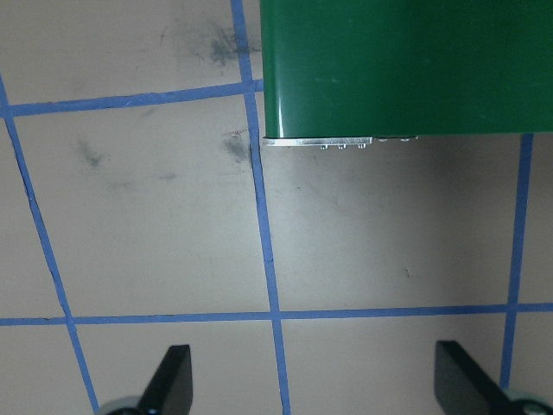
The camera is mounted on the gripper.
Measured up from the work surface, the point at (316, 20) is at 6.9 centimeters.
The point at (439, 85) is 7.1 centimeters above the work surface.
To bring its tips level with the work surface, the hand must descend 23.7 centimeters.
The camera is 37.2 centimeters above the work surface.
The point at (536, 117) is 7.3 centimeters above the work surface.
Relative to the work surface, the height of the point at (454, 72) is 7.1 centimeters.
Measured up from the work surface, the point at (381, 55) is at 7.0 centimeters.
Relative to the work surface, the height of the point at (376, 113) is 7.3 centimeters.
